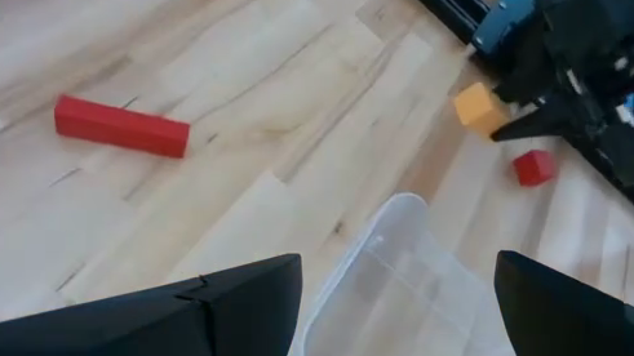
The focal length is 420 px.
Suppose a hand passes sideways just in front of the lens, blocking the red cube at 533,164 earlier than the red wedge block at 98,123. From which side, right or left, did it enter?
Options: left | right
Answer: right
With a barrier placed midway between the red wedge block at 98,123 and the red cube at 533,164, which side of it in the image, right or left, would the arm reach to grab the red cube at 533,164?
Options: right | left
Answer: right
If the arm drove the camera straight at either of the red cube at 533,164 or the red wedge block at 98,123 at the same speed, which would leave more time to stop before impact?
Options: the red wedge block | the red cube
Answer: the red cube
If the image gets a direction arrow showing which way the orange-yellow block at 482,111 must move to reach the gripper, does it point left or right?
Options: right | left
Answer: left
